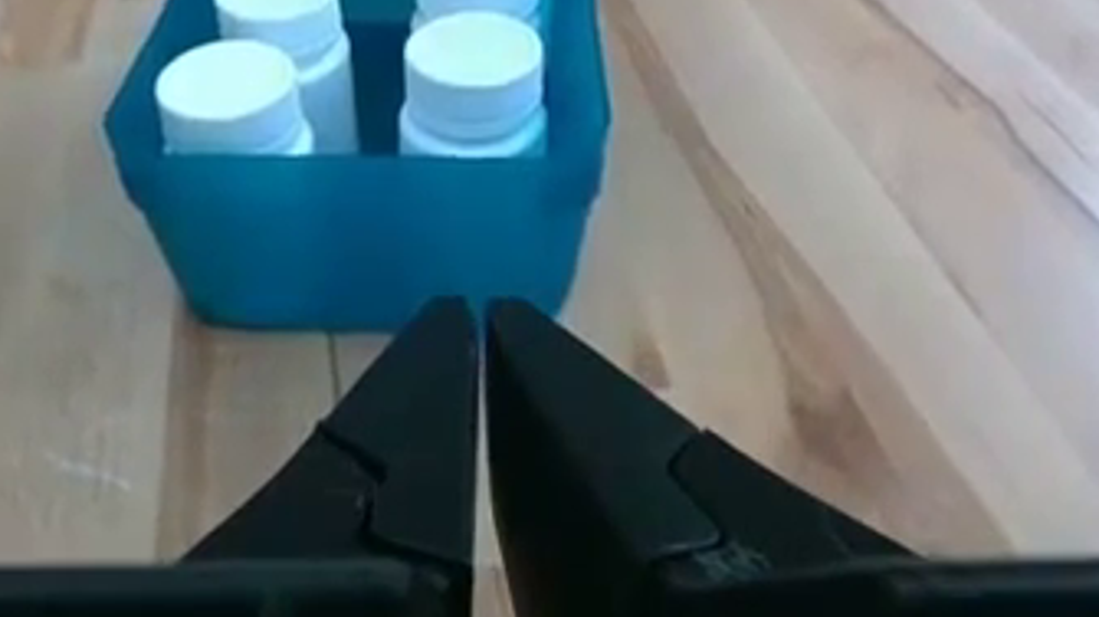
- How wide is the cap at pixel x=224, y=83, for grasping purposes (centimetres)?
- 3.5 cm
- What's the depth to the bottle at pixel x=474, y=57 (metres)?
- 0.272 m
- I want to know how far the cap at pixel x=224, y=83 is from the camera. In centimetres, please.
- 27.2 cm
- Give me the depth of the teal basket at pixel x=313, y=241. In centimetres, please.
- 26.8 cm
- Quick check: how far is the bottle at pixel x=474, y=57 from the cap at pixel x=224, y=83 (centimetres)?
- 6.4 cm
